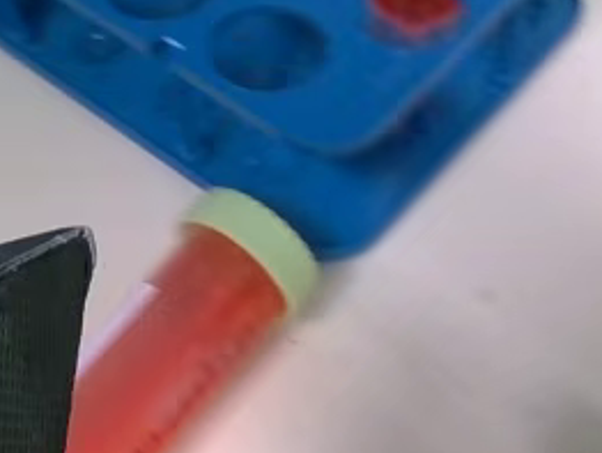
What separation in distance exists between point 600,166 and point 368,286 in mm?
83

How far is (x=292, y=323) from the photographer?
23.1 centimetres

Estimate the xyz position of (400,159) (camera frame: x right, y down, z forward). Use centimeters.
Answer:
(2.9, -1.9, 25.8)

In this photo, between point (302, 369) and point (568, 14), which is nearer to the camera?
point (302, 369)

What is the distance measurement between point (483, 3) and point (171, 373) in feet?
0.427

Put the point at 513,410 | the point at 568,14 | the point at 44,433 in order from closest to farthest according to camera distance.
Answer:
the point at 44,433
the point at 513,410
the point at 568,14

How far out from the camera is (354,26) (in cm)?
24.2

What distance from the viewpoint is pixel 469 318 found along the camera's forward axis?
235 mm

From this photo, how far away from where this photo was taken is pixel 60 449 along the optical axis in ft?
0.300

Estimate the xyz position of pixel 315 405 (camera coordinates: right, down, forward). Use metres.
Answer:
(0.004, 0.044, 0.219)

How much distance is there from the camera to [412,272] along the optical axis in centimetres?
24.2

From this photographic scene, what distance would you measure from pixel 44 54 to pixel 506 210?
0.148 meters

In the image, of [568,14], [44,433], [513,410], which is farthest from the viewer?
[568,14]

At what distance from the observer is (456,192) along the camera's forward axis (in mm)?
260

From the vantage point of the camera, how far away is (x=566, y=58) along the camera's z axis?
292mm

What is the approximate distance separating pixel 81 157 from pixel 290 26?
0.072 metres

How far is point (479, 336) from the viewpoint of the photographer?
0.759 feet

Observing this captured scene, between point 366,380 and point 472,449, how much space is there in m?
0.030

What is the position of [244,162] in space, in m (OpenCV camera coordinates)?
(-0.015, -0.018, 0.255)

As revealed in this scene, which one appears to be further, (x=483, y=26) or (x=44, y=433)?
(x=483, y=26)

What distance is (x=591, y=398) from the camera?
0.726 feet

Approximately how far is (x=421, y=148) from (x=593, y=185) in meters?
0.052
